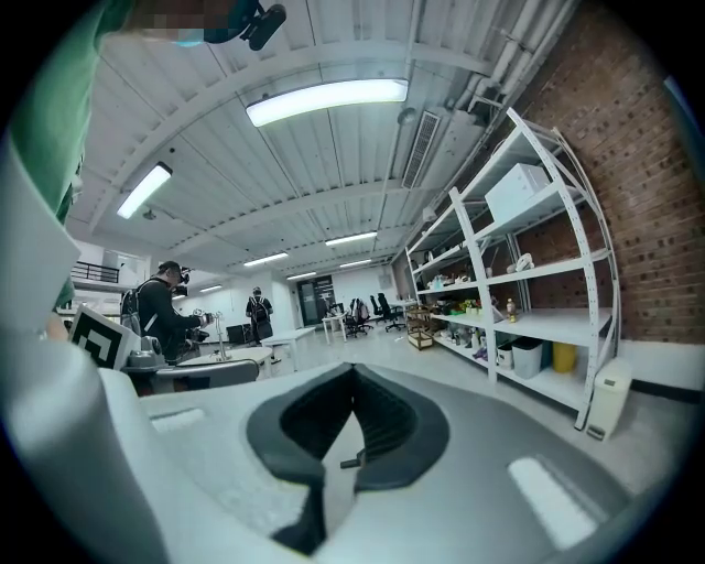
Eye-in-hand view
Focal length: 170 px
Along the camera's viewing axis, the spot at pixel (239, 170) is 1621 millimetres out.
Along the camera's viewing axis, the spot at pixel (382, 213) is 3629 millimetres out.
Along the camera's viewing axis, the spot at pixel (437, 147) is 1506 millimetres out.
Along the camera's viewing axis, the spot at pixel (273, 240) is 3805 millimetres out.
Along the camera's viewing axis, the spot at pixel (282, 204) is 2487 millimetres out.
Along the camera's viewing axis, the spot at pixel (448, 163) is 1738 millimetres out.
